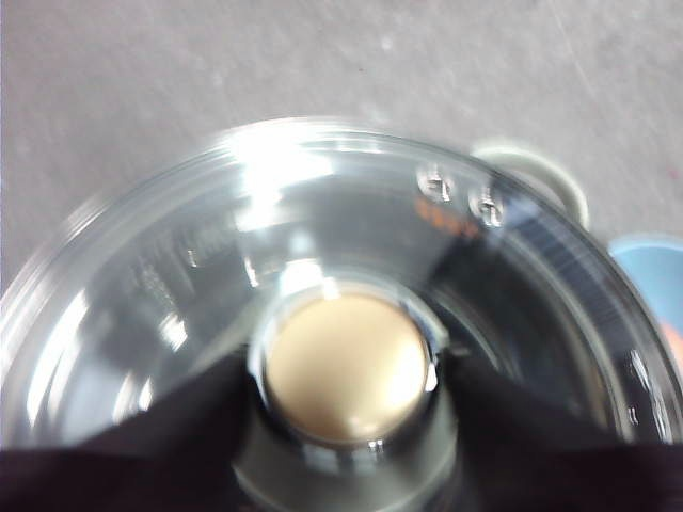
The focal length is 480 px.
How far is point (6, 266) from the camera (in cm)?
32.8
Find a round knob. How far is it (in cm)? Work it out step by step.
Pixel: (347, 360)
Edges: (266, 361), (426, 375)
Size in the image = sqrt((426 - 266)**2 + (375 - 361)**2) = 161 px
Physical size ~ 3.5 cm
Distance from the camera = focal length * physical size / size in the image = 480 * 3.5 / 161 = 10.4 cm
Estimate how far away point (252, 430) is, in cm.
11.4
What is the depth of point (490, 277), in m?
0.212
